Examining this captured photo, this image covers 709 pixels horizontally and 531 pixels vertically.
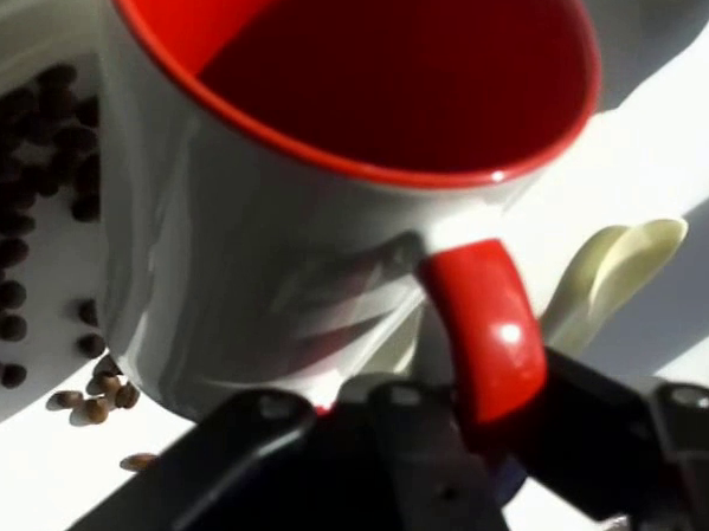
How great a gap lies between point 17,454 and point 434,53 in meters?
0.218

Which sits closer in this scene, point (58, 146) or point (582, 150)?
point (58, 146)

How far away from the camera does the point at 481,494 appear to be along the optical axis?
0.320 feet

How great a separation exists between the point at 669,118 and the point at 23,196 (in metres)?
0.245

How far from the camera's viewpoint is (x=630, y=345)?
1.452 feet

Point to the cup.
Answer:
(252, 218)

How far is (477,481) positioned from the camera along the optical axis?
9.9 centimetres

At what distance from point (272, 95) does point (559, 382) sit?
0.087 m

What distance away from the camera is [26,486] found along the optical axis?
31.4 centimetres

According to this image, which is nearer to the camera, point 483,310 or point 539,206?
point 483,310

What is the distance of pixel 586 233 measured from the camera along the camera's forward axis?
14.59 inches

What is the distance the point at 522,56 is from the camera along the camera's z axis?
0.161 metres

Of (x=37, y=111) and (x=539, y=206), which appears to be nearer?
(x=37, y=111)

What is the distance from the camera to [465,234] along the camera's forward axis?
134 mm

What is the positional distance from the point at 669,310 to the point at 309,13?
0.319 m

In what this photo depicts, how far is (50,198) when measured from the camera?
0.801 feet

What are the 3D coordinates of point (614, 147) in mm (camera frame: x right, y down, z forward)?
(101, -46, 344)

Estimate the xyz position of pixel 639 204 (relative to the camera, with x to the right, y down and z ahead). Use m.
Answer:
(0.120, -0.026, 0.374)
